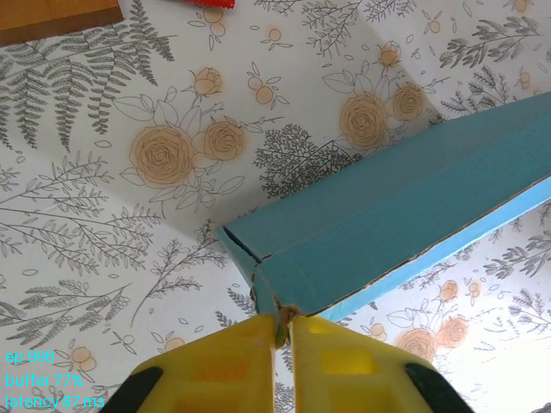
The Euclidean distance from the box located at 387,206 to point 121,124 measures 17.3 centimetres.
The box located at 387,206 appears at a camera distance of 12.5 centimetres.
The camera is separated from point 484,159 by 13.2 centimetres.
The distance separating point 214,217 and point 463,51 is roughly 24.1 centimetres.
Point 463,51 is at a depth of 27.2 centimetres.
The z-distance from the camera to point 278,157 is 23.9 centimetres.
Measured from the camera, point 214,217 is 23.0 centimetres away.
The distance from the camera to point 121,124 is 21.1 centimetres.
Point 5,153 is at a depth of 19.6 centimetres.
